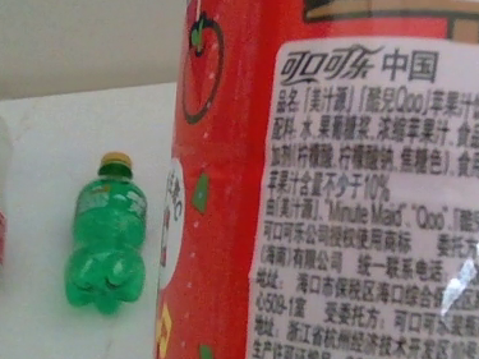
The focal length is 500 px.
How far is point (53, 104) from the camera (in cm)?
56.1
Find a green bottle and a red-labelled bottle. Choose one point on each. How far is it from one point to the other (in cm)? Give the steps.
Green bottle: at (106, 252), depth: about 39.3 cm
Red-labelled bottle: at (411, 216), depth: about 4.9 cm
Gap across the image: about 17.4 cm
Depth gap = 39.3 - 4.9 = 34.4 cm
Total distance = sqrt(gap across the image^2 + depth gap^2) = sqrt(17.4^2 + 34.4^2) = 38.6 cm
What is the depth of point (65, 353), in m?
0.38
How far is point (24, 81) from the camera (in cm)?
56.0
